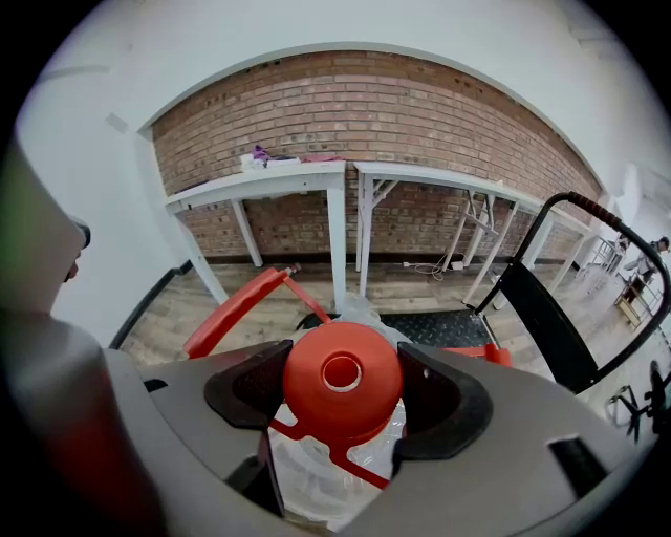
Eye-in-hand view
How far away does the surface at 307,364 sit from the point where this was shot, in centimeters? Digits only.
7.0

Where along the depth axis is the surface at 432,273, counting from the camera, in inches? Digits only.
45.6

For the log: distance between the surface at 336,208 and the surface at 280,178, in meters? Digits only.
0.190

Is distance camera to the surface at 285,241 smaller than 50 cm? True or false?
False

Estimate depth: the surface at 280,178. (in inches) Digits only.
16.2

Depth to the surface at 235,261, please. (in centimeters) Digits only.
131.5

